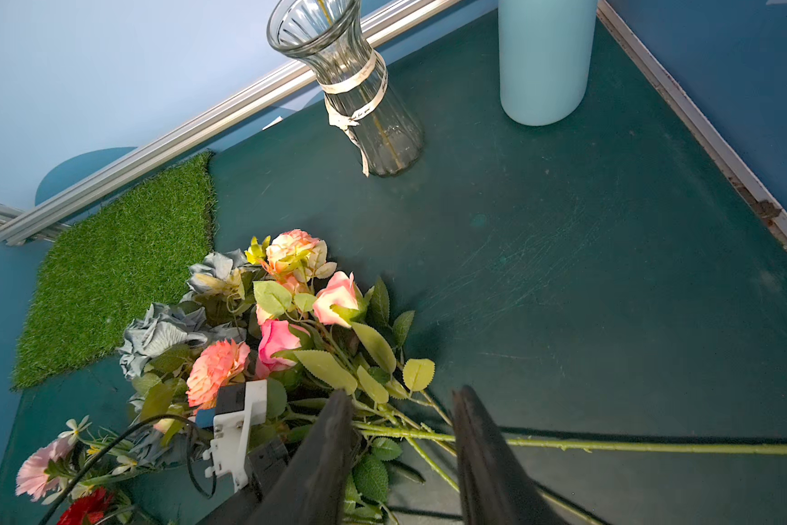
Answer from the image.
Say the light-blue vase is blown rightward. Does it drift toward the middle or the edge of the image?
The edge.
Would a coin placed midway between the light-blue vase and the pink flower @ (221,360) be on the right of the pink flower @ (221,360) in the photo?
Yes.
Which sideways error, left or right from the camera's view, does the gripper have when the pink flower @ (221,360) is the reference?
Right.
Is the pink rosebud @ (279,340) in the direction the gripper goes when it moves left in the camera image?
Yes.
